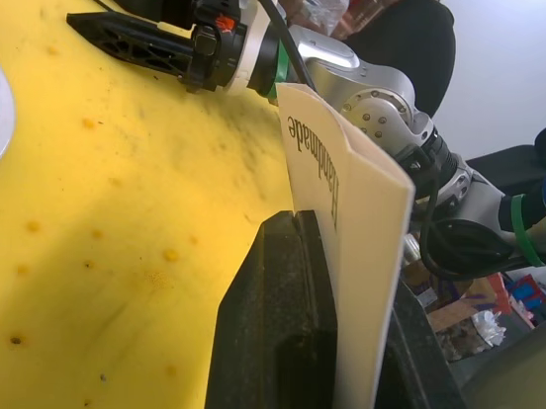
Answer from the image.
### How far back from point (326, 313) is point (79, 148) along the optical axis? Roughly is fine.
Roughly 120 mm farther from the camera.

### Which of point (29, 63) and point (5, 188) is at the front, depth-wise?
I'd say point (5, 188).

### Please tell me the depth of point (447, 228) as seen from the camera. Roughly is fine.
326 mm or so.

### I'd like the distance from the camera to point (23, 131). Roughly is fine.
Estimated at 166 mm.

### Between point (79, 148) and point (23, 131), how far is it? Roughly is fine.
Around 24 mm.

